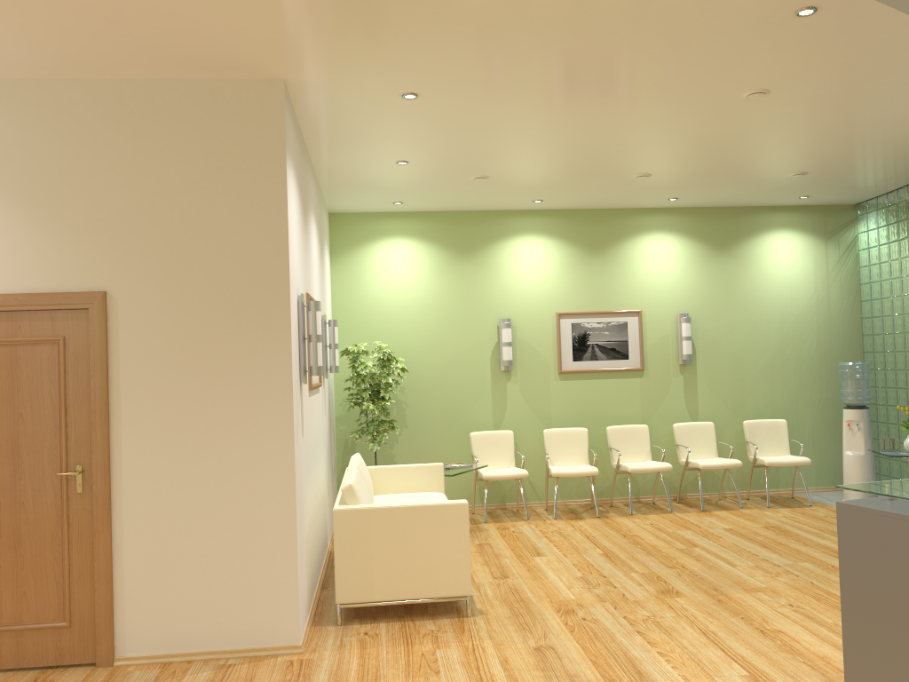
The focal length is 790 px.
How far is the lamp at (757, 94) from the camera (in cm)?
519.9
